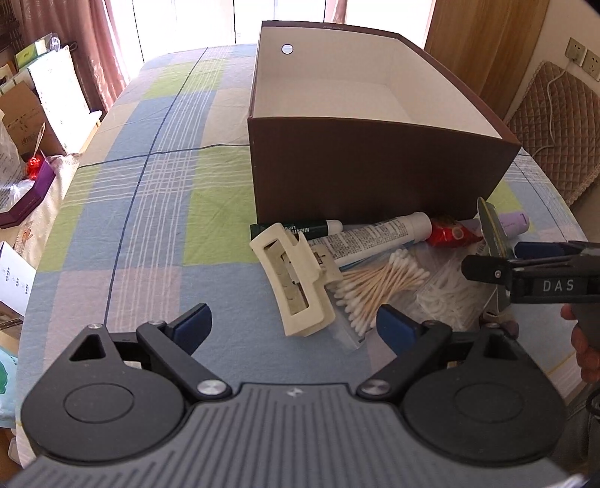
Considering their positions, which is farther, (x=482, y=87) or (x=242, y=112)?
(x=482, y=87)

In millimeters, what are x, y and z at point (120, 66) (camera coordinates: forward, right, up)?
(1069, -935, 931)

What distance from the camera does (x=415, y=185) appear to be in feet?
0.734

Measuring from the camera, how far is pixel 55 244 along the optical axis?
0.765ft

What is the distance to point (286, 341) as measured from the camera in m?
0.200

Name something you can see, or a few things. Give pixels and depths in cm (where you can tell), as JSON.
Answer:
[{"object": "red packet", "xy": [450, 235], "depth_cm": 22.0}, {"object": "dark green tube", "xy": [302, 227]}, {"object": "checked tablecloth", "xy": [150, 207], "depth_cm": 27.0}, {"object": "white tube", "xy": [375, 237], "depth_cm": 23.1}, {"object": "cream hair clip", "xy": [296, 285], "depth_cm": 19.7}, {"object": "card", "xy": [491, 233], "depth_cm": 18.2}]

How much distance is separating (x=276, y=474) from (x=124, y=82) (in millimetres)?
1705

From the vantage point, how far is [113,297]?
0.208 m

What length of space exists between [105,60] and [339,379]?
166.3 cm

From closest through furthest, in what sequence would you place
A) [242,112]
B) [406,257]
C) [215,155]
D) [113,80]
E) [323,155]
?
1. [323,155]
2. [406,257]
3. [215,155]
4. [242,112]
5. [113,80]

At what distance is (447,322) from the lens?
187mm

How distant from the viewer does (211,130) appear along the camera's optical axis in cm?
34.9

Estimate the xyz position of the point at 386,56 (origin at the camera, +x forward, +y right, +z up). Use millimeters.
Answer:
(405, 164, 329)

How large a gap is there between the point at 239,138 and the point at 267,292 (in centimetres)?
21.4

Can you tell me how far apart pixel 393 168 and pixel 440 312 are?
11.9 centimetres

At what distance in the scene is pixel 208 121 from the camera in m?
0.361

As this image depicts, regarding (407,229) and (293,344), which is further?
(407,229)

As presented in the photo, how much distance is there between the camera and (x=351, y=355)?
195 millimetres
